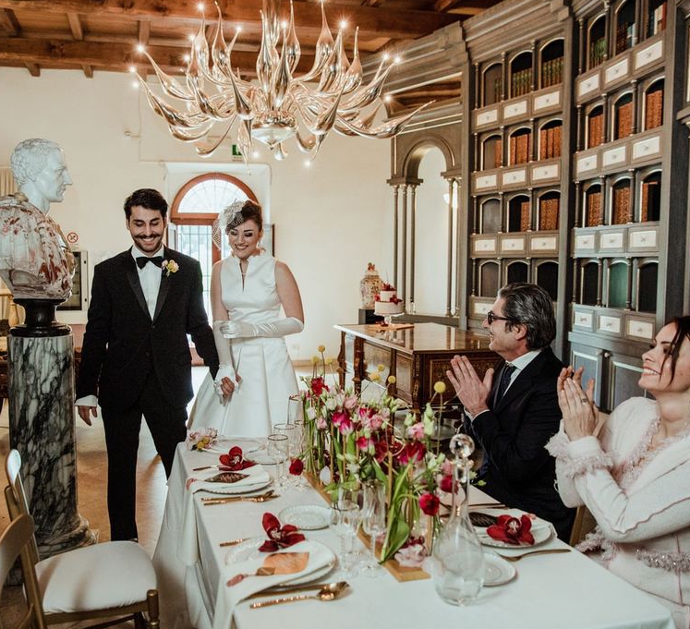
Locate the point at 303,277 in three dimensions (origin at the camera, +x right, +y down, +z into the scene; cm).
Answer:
(-63, -56, 1041)

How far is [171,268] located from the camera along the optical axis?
3155 millimetres

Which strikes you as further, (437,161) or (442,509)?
(437,161)

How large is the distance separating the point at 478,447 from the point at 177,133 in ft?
10.5

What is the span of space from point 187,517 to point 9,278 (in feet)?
5.02

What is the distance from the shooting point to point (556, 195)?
593 centimetres

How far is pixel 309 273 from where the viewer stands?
10446 mm

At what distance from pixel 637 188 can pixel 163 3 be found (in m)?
5.07

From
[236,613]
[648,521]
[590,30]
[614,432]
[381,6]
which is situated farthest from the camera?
[381,6]

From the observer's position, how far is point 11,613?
9.09 ft

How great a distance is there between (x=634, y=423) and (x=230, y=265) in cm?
223

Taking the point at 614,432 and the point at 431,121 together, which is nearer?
the point at 614,432

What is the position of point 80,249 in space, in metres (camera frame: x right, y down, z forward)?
(-3.68, -0.90, 9.50)

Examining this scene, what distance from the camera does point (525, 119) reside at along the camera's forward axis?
6.00 m

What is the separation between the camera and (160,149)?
385 inches

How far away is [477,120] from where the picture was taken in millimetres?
6579

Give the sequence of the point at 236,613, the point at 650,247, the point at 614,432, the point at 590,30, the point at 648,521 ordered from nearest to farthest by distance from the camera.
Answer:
the point at 236,613 < the point at 648,521 < the point at 614,432 < the point at 650,247 < the point at 590,30

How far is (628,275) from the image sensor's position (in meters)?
4.83

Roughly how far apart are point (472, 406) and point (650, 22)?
3.56 m

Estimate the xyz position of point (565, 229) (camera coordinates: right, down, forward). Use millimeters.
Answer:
(1795, -691, 5550)

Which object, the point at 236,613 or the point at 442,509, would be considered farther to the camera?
the point at 442,509

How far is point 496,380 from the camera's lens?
2.66m

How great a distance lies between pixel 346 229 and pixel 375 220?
0.49 m
